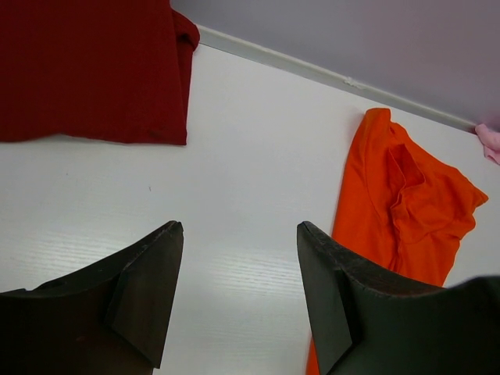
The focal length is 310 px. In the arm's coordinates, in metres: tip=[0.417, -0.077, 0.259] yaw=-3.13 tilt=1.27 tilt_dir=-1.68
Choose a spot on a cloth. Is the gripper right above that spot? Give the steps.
Cloth: pixel (407, 205)
Going straight down, the gripper lands at: (175, 272)
Error right in the image ≈ 0.360 m
Error up in the image ≈ 0.113 m
Image right, in the arm's axes = (cos(yaw), sin(yaw)) = (cos(-3.13), sin(-3.13)) = (-1.000, -0.012)
Image up, in the arm's axes = (-sin(yaw), cos(yaw)) = (0.012, -1.000)
Move = error right × image right + error up × image up = 0.360 × (-1.000, -0.012) + 0.113 × (0.012, -1.000) = (-0.359, -0.117) m
Goal = tip + move = (0.417, -0.077) + (-0.359, -0.117) = (0.058, -0.194) m
Distance to move = √((-0.359)² + (-0.117)²) = 0.378 m
Lined up (within 0.02 m)? 0.378 ≥ 0.02, so no
